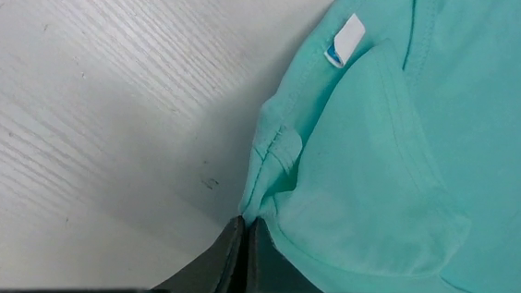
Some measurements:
(1) How far is it, along the gripper's heading, from the fingertips to the neck label? (in centimetres) Reply in plain English.
Solution: About 11.5cm, forward only.
(2) Would the hand remain short of the pinched teal cloth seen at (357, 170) following a 3cm forward move along its axis?
Solution: Yes.
(3) I'm aiming for the pinched teal cloth: left or right from here? Reply in plain English.
Solution: My answer: right.
(4) Where is the neck label left-right relative to the gripper fingers, and how far? (in centimetres) Reply in plain English.
Solution: Roughly 4.9cm right.
